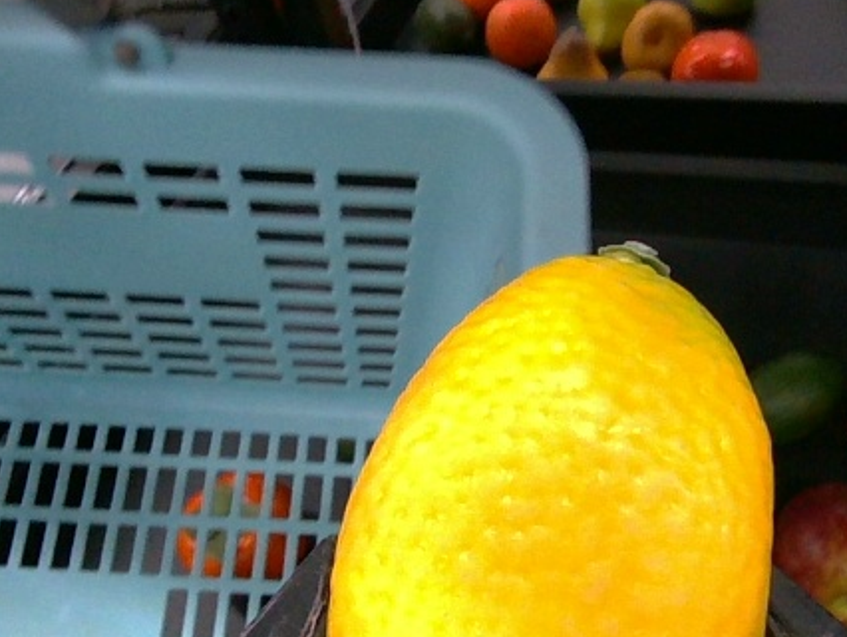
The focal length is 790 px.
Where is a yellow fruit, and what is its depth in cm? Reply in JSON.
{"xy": [549, 576], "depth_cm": 7.0}
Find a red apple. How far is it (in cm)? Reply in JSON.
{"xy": [842, 542], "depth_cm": 43.7}
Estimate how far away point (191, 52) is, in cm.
21.4
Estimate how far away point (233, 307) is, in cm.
29.4
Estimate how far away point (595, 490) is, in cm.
7.2
